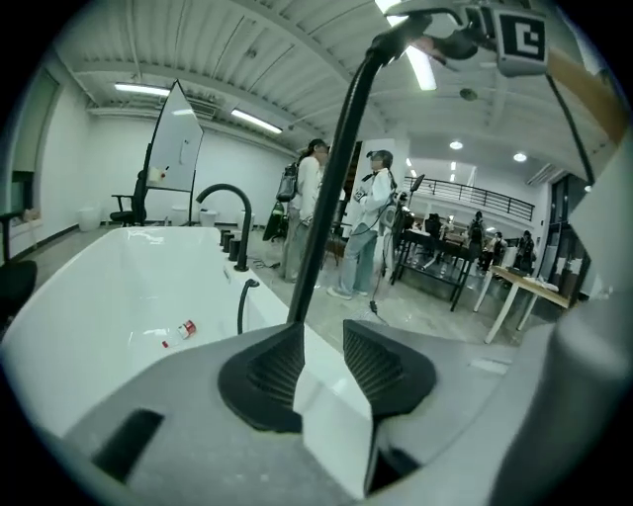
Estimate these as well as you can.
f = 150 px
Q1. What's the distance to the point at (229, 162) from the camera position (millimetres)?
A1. 3285 mm

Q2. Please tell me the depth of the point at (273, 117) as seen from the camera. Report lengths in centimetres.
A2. 254.5 cm

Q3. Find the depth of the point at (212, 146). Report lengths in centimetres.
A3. 279.7 cm

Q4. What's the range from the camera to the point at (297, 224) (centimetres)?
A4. 151.4 cm

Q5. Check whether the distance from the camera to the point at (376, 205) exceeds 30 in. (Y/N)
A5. Y

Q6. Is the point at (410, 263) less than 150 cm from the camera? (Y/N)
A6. N

